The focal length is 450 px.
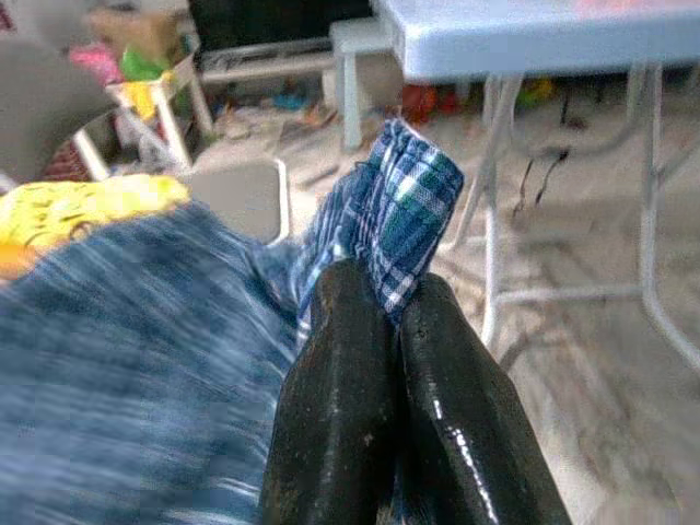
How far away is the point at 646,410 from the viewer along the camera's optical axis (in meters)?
0.89

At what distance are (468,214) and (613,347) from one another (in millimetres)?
467

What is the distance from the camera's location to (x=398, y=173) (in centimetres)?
8.3

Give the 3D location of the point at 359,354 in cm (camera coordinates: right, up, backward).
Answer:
(0.1, -1.3, -6.2)

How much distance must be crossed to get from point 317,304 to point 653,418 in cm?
105.0

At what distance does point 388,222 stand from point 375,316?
0.02 metres

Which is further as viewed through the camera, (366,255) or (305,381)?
(366,255)

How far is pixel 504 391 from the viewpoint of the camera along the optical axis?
0.06 meters

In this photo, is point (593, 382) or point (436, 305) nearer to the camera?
point (436, 305)

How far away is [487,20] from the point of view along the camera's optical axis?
1.326 feet

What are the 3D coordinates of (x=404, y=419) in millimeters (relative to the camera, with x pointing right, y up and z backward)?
(8, -23, -64)

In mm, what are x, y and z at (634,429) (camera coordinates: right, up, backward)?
(561, -329, -862)

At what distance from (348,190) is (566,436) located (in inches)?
36.90

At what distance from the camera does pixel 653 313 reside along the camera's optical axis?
0.93 meters

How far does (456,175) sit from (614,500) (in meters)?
0.93

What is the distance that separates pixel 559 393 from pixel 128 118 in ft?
3.61

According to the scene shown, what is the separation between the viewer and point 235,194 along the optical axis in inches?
36.36

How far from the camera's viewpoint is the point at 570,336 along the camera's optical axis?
1.06 meters

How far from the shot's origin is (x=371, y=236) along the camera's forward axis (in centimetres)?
8.5

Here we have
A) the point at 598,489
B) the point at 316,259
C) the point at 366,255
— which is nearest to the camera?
the point at 366,255

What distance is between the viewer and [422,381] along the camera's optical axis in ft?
0.20

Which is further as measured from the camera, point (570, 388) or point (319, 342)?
point (570, 388)

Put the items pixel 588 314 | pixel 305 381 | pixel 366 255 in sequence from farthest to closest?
pixel 588 314 → pixel 366 255 → pixel 305 381
